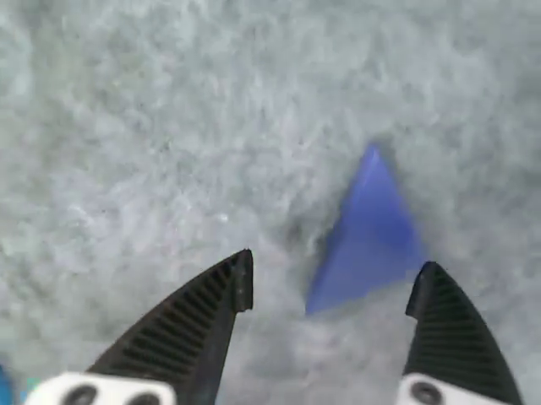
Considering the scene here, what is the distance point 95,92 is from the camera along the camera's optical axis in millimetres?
117

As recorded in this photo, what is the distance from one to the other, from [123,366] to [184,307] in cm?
2.2

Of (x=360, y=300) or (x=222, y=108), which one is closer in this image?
(x=222, y=108)

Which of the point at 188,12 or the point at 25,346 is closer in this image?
the point at 188,12

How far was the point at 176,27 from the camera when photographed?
0.109 m

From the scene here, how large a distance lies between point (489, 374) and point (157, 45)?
116 millimetres

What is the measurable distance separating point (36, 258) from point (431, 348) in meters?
0.135

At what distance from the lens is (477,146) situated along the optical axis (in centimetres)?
12.5

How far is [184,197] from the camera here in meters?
0.133

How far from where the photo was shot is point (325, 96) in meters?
0.118

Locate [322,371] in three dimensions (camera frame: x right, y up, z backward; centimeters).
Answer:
(2.4, -7.6, -16.8)

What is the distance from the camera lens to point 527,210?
135 millimetres

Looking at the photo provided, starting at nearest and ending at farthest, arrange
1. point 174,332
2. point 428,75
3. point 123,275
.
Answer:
point 174,332
point 428,75
point 123,275

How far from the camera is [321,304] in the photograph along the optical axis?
0.149 meters

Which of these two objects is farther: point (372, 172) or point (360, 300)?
point (360, 300)

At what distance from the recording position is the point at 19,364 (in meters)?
0.165

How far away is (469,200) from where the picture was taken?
134 millimetres

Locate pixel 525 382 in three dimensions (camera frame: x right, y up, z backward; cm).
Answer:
(11.7, -8.4, -17.2)

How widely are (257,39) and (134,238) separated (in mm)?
81

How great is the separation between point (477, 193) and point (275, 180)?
6.9cm

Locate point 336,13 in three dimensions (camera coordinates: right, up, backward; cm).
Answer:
(2.0, 5.2, -10.9)

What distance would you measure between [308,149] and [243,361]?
98mm

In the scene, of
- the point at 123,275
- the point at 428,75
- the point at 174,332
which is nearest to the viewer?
the point at 174,332
